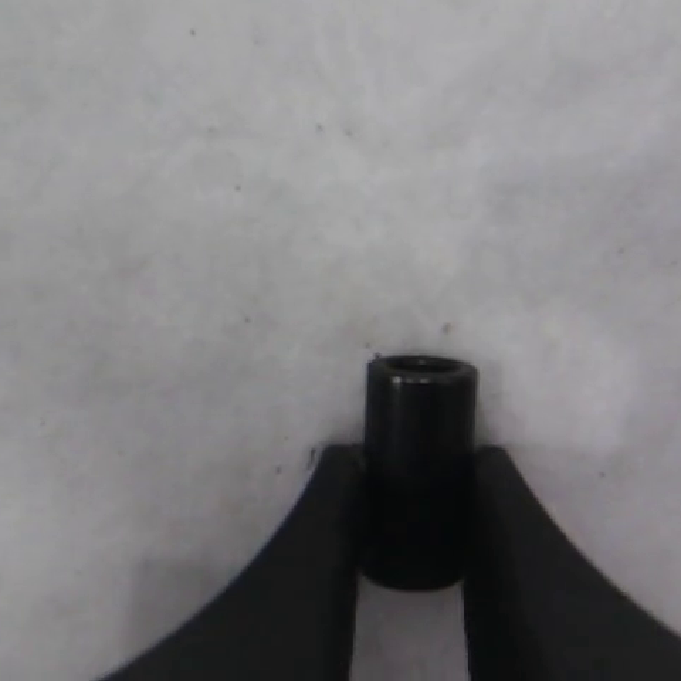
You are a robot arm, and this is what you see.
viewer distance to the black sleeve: 10.6 cm.
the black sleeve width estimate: 1.7 cm.
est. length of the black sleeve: 3.7 cm.
